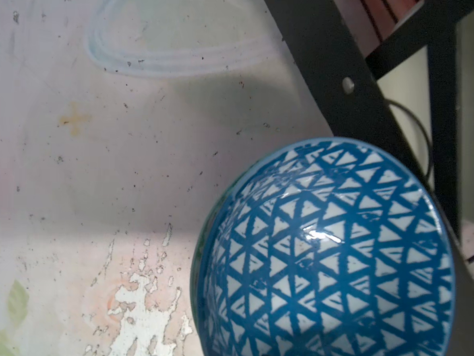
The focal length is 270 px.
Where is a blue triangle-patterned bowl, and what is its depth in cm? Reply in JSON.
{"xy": [324, 284], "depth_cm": 14.8}
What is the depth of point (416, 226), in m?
0.120
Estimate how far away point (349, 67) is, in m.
0.133
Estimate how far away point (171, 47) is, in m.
0.201
